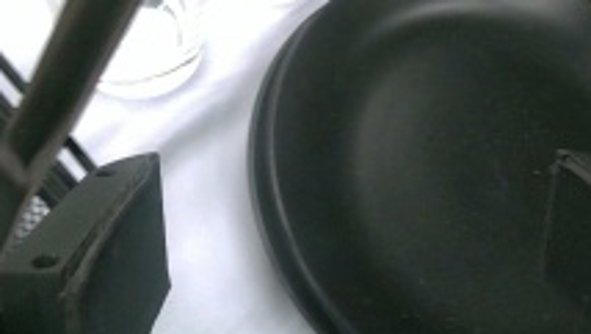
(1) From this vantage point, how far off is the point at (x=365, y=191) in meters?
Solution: 0.251
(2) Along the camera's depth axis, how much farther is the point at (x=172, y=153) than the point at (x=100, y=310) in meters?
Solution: 0.186
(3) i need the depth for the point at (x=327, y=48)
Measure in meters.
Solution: 0.263
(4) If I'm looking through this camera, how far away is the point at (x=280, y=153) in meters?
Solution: 0.234
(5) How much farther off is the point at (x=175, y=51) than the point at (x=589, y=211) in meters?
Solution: 0.172
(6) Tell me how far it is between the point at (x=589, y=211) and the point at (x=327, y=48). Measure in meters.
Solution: 0.186
